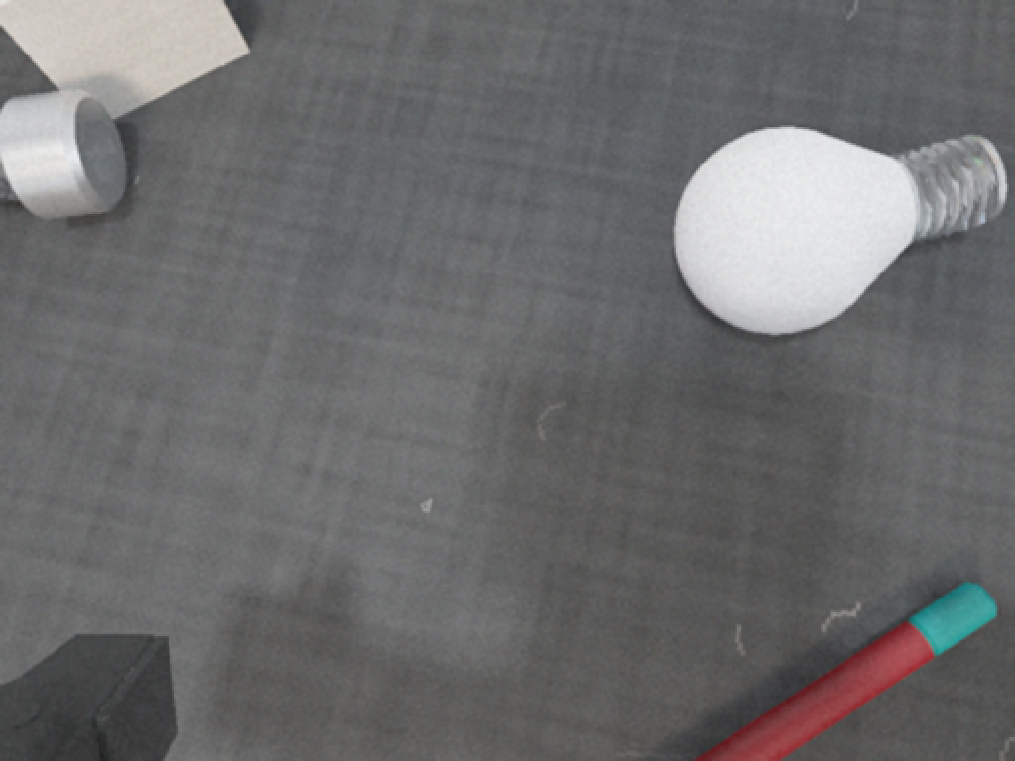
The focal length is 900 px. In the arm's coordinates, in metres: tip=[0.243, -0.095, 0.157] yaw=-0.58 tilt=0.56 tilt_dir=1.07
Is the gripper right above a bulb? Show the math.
Bulb: pixel (819, 220)
Where the gripper would land: (599, 678)
Gap right in the picture ~ 0.037 m
Gap up in the picture ~ 0.071 m
Picture right, in the arm's axes = (cos(yaw), sin(yaw)) = (cos(-0.58), sin(-0.58)) = (0.836, -0.548)
Picture up, in the arm's axes = (-sin(yaw), cos(yaw)) = (0.548, 0.836)
Move = gap right * picture right + gap up * picture up = 0.037 * (0.836, -0.548) + 0.071 * (0.548, 0.836) = (0.070, 0.039) m
New position = tip + move = (0.243, -0.095) + (0.070, 0.039) = (0.313, -0.056) m
Distance to move = sqrt(0.070**2 + 0.039**2) = 0.080 m
Lined up (within 0.02 m)? 0.080 >= 0.02, so no
